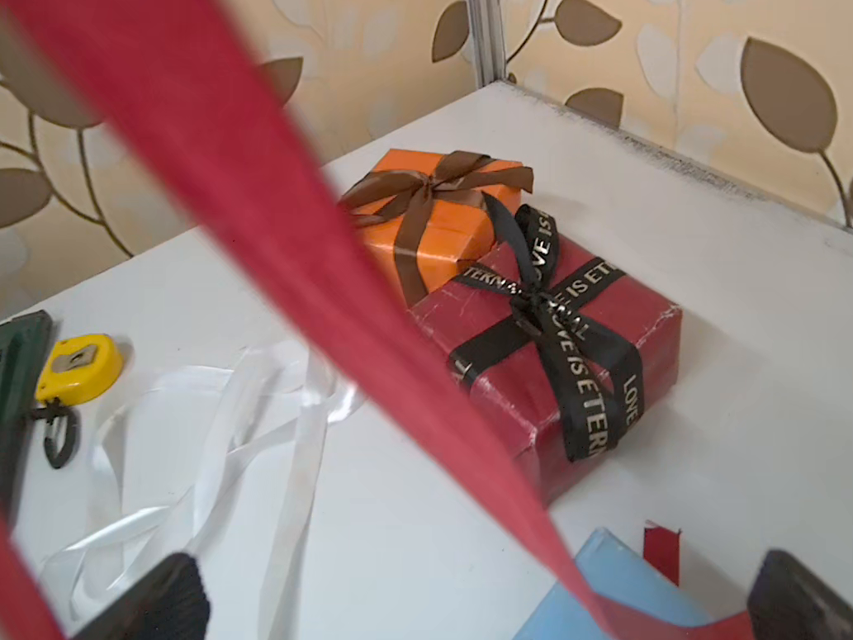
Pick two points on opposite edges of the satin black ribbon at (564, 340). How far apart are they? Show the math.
Real size ≈ 14.1 cm
Opposite edges: (465, 270), (642, 396)
Size in pixels = √((642 - 465)² + (396 - 270)²) = 217 px
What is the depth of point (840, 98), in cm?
46.6
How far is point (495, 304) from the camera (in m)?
0.375
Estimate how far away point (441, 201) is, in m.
0.467
